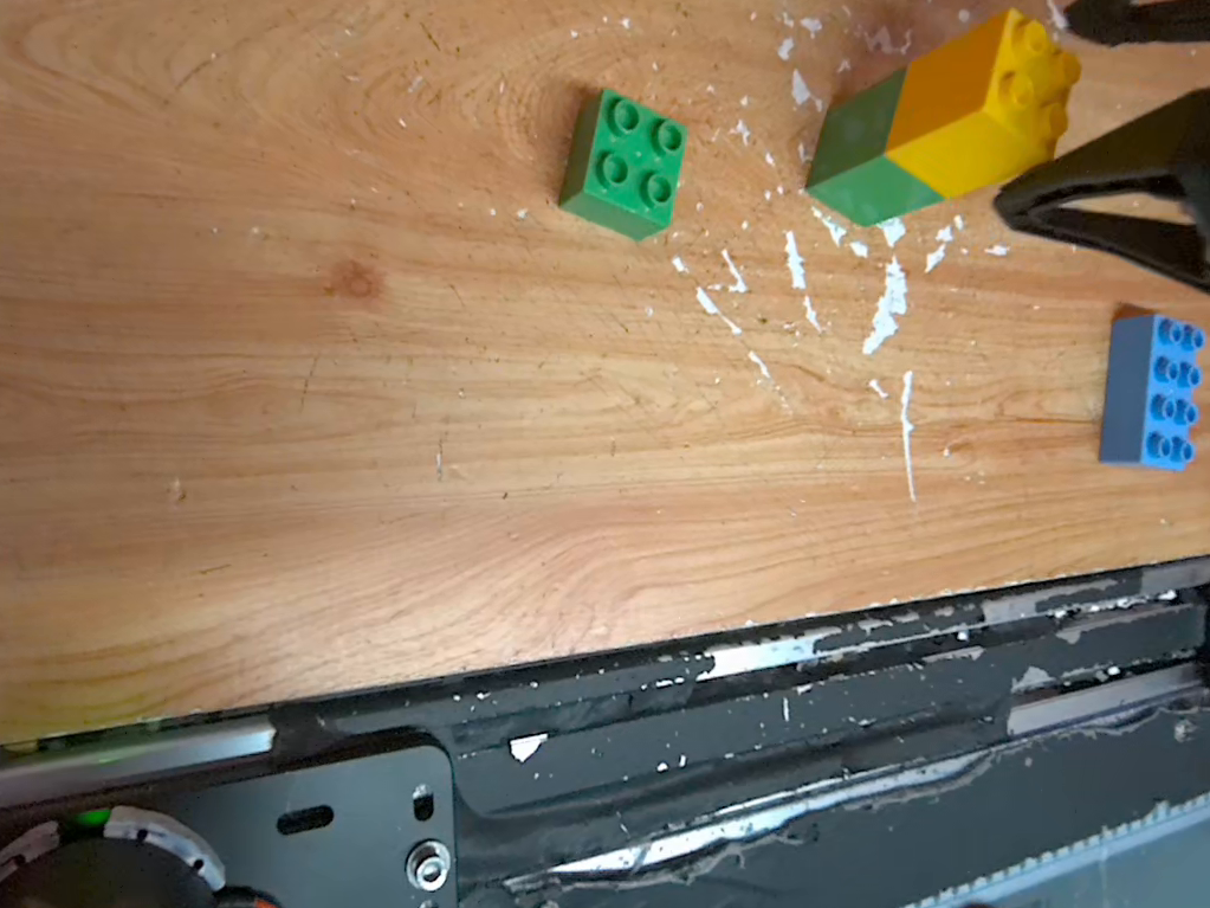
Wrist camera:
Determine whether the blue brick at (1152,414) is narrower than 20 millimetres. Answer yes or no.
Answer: no
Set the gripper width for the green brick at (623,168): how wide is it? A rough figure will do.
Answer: 34 millimetres
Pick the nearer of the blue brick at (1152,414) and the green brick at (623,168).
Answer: the green brick
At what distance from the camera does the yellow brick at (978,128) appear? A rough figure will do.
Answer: 242 millimetres
